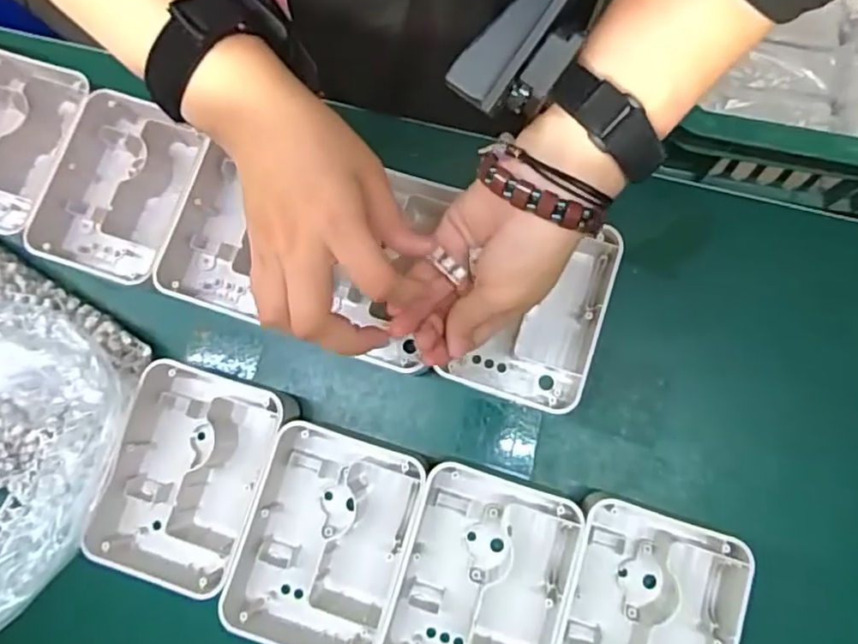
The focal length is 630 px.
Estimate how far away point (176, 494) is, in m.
0.388
